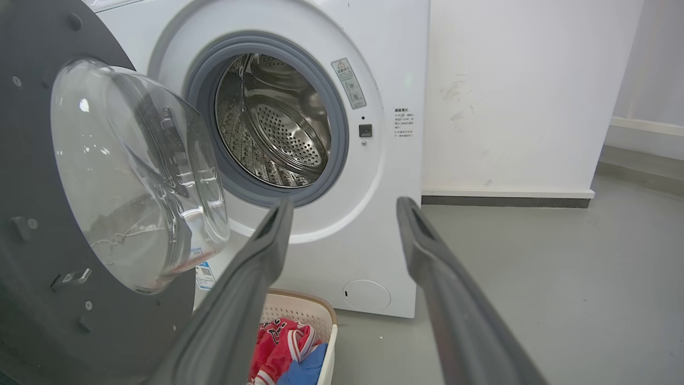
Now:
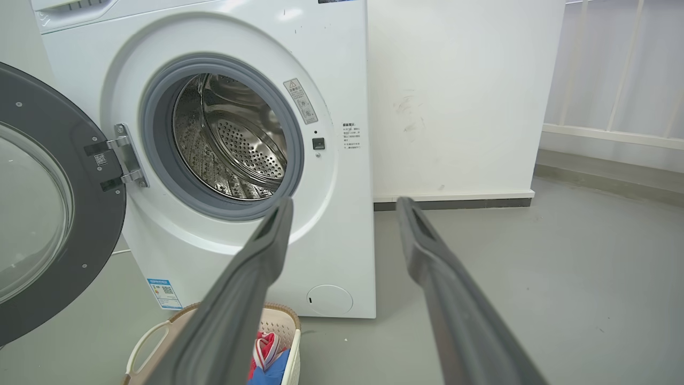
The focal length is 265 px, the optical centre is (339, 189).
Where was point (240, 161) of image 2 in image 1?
[278, 147]
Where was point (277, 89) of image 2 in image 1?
[324, 71]
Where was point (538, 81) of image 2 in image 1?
[610, 66]
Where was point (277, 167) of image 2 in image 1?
[314, 154]
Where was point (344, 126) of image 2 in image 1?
[396, 112]
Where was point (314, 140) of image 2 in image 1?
[361, 126]
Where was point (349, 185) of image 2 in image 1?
[397, 177]
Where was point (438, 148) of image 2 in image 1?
[487, 139]
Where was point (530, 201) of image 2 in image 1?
[588, 202]
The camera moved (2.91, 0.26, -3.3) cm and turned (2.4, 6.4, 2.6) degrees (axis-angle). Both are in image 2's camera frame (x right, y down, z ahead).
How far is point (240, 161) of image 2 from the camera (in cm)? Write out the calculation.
Same point in image 1: (278, 147)
Lens distortion: small
With the camera's turn undone = (278, 147) rotated by (-2.4, -6.4, -2.6) degrees = (245, 161)
Shift in x = 245 − 240 = 5 px, too small to triangulate
Depth by eye ≈ 95.8 cm
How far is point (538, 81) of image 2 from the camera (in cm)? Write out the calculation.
Same point in image 1: (610, 66)
Lens distortion: too large to triangulate
Depth by eye ≈ 92.1 cm
